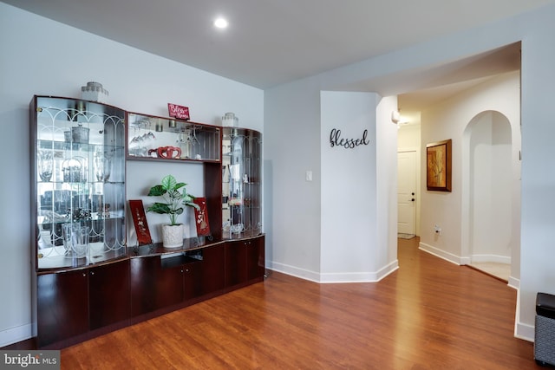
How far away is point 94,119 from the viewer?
102 inches

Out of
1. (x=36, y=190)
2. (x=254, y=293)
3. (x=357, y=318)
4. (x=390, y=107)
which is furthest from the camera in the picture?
(x=390, y=107)

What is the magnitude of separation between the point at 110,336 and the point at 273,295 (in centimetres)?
163

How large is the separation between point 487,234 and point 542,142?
117 inches

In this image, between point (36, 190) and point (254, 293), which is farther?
point (254, 293)

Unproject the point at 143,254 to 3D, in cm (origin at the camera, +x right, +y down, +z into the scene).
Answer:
(-128, 66, 276)

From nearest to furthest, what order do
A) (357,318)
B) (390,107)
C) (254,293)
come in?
(357,318), (254,293), (390,107)

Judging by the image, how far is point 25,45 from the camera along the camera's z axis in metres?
2.39

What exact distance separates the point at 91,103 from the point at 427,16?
9.61 feet

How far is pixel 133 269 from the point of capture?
2.66m

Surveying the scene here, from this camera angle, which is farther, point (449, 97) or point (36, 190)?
point (449, 97)

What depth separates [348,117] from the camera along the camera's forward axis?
3805 millimetres

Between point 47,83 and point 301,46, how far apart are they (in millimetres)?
2365

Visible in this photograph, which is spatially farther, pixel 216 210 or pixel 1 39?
pixel 216 210

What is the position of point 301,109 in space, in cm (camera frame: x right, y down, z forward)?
(33, -104, 400)

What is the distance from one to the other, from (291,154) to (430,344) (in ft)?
8.83

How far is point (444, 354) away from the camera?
2.19 metres

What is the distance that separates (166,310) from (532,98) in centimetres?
379

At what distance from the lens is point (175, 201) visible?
327 centimetres

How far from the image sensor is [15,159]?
2.36 metres

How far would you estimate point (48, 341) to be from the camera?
7.24ft

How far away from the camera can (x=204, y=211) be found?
11.5 ft

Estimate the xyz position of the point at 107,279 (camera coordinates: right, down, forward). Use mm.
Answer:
(-1461, 811, 2479)
